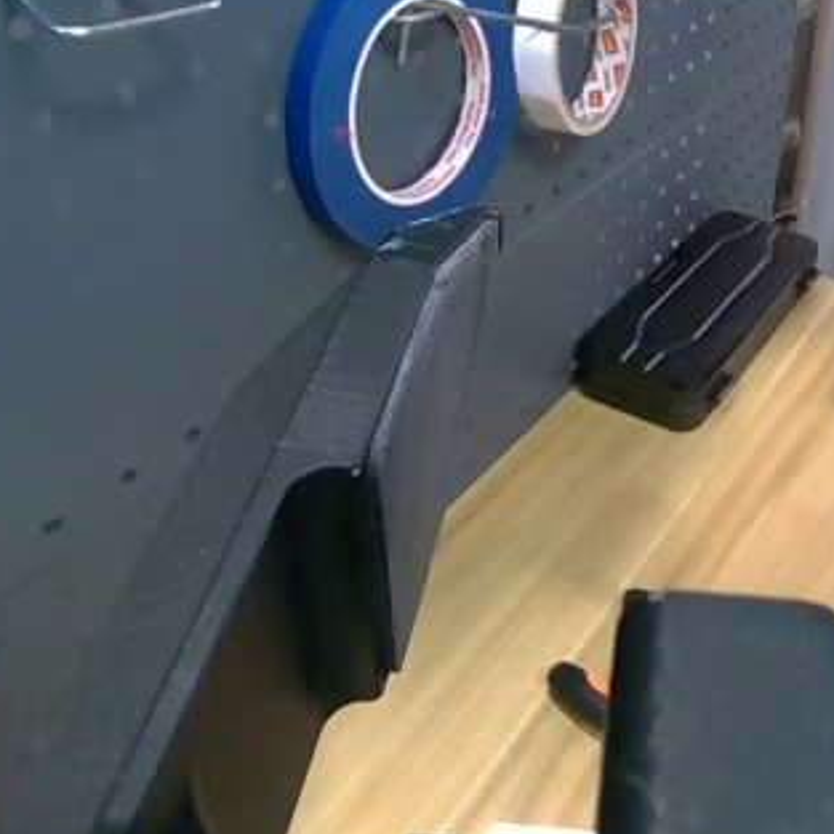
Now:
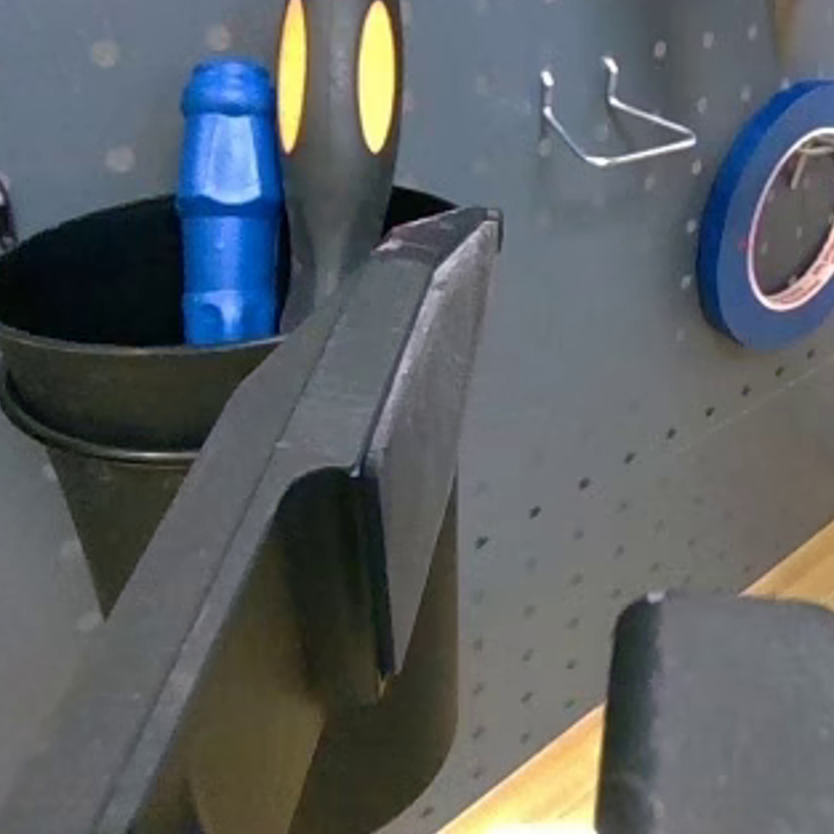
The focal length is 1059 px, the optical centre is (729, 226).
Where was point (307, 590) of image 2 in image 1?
on the gripper
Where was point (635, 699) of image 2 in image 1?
on the gripper
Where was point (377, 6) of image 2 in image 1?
out of view
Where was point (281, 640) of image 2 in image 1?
on the gripper
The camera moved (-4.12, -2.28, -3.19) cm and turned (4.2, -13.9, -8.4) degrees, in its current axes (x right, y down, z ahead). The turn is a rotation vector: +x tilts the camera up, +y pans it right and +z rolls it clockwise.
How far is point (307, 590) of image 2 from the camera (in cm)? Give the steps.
In image 1: it moves with the camera, so can't triangulate
Estimated depth ≈ 8.1 cm
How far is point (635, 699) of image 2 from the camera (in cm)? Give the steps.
In image 1: it moves with the camera, so can't triangulate
Estimated depth ≈ 6.0 cm
